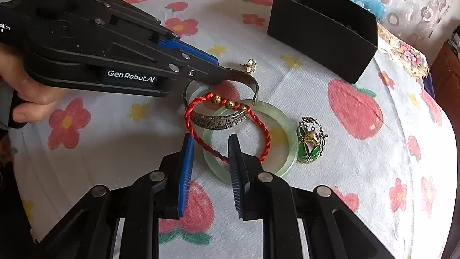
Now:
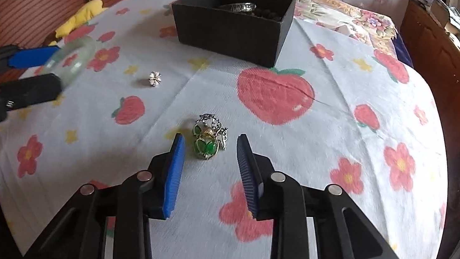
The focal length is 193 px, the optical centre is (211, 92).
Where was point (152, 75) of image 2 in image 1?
[250, 62]
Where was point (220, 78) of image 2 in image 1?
[313, 83]
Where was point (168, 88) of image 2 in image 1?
[263, 80]
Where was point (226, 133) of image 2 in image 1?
[326, 139]
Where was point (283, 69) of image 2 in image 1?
[361, 88]
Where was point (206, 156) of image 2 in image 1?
[309, 160]
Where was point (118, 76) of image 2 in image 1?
hidden
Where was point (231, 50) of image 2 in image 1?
[321, 57]
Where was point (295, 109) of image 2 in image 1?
[371, 128]
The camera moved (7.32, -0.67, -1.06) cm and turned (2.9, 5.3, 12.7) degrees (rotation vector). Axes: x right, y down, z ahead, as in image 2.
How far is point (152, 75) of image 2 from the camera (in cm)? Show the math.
Same point in image 1: (250, 62)
Lens distortion: small
Without the rotation = (250, 62) rotated by (-2.9, -5.3, -12.7) degrees = (225, 66)
Shift in x = 225 - 152 = 73 px
Pixels from centre = 225 - 211 = 14 px
Depth = (focal length * move right - pixels from centre * move ahead) / shift = (193 * 7.32 - 14 * (-1.06)) / 73 = (1412.76 - (-14.84)) / 73 = 1427.6 / 73 = 19.6 cm
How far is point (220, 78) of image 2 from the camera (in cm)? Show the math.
Same point in image 1: (313, 83)
Lens distortion: too large to triangulate
Depth by eye ~ 19.5 cm
